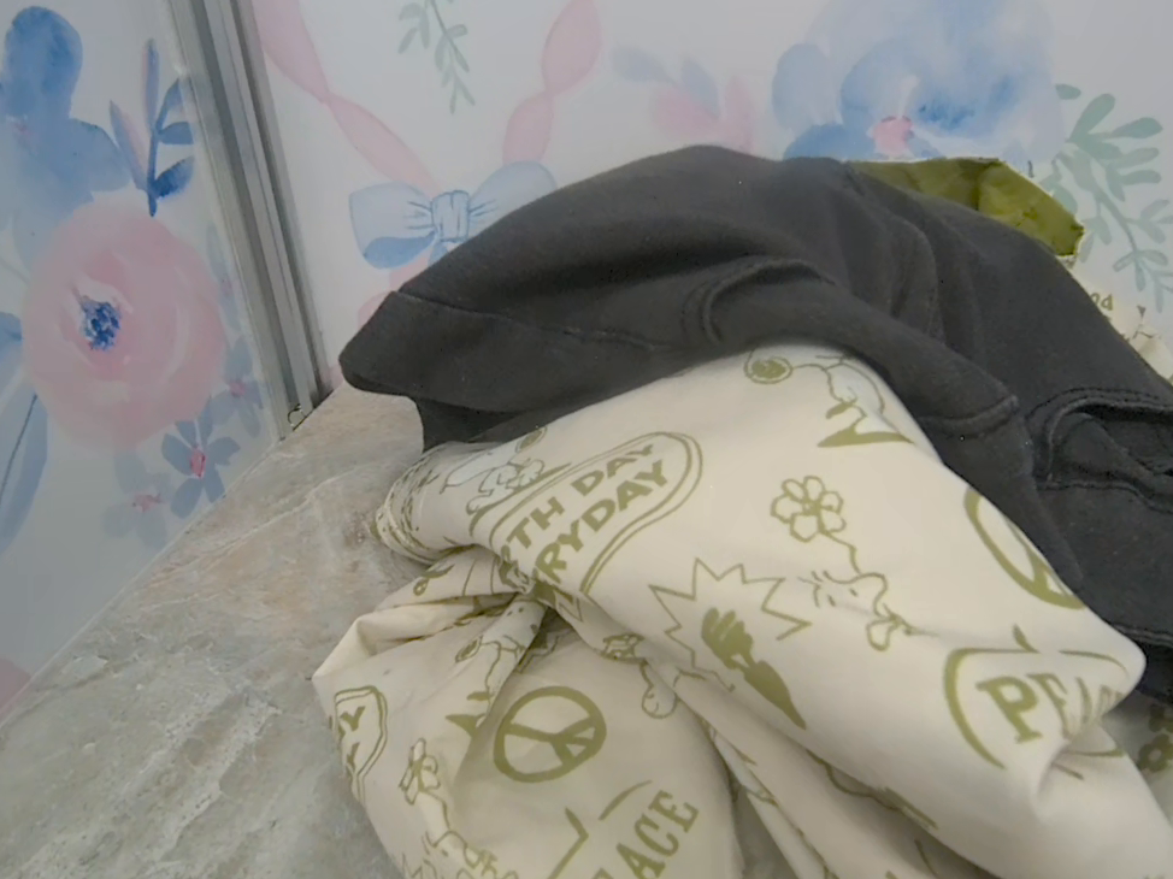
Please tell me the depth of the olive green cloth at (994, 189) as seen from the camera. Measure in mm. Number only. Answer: 444
